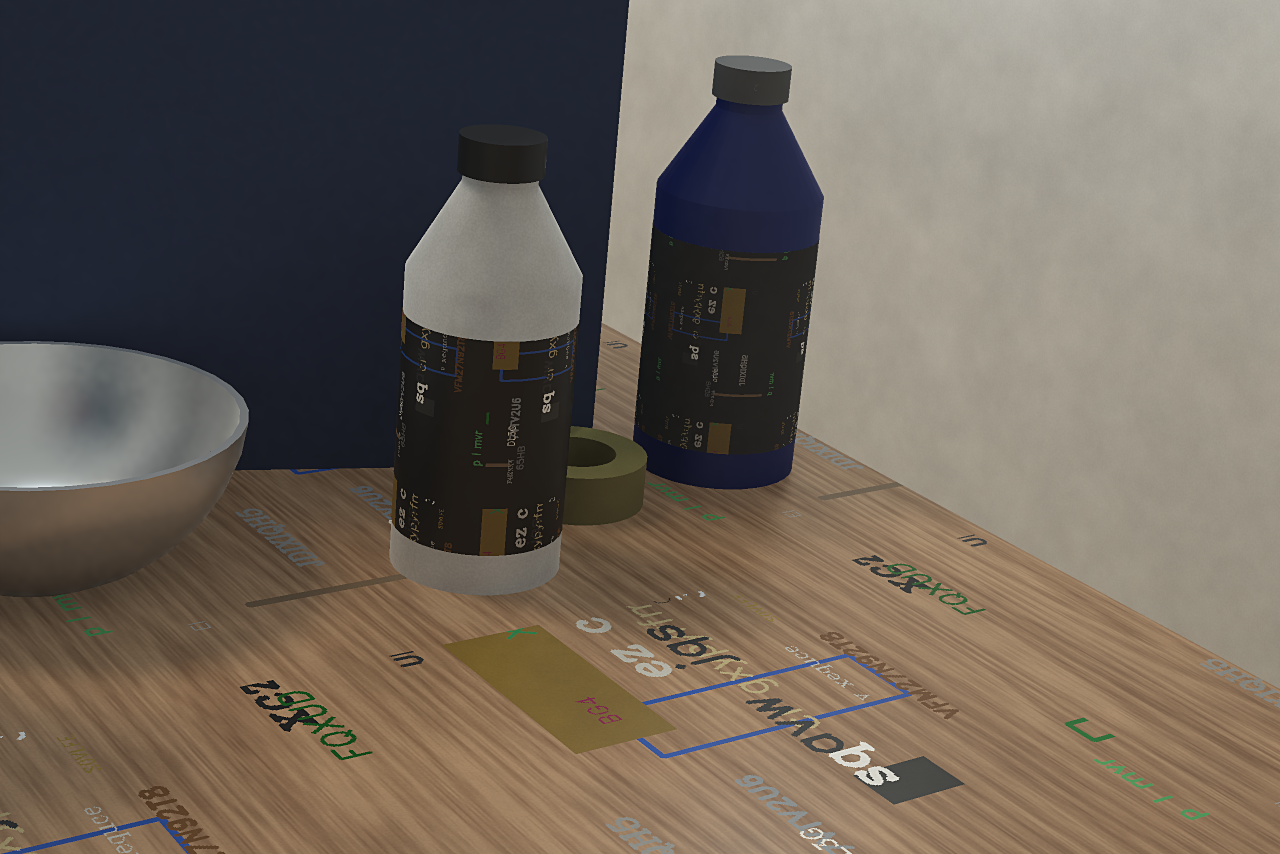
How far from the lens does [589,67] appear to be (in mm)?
859

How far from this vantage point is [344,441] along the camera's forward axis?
887 mm

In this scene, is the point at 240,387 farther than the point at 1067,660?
Yes

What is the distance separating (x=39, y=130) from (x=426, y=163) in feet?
0.463

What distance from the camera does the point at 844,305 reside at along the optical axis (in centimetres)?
131.6

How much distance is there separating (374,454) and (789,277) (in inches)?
6.95

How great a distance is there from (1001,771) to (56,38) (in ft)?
1.356

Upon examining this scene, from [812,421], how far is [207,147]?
1.944 ft

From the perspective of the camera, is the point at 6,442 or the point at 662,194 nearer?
the point at 6,442

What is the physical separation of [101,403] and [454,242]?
16.4 cm

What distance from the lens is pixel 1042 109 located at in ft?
3.821

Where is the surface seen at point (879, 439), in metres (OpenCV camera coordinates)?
(0.137, 0.007, 1.306)

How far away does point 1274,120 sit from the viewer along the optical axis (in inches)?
41.09

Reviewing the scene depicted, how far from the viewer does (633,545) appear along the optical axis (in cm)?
84.5

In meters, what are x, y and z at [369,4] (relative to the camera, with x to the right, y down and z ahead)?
(-0.099, -0.154, 0.829)

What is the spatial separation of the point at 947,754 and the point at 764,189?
0.833ft

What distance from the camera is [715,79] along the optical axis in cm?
87.8

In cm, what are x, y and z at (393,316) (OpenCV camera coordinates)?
(-9.5, -4.2, 87.4)

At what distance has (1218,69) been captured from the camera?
1067mm

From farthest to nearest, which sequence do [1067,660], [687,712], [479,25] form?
1. [479,25]
2. [1067,660]
3. [687,712]

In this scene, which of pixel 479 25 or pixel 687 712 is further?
pixel 479 25

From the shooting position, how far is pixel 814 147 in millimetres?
1320

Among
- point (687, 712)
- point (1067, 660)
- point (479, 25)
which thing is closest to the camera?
point (687, 712)
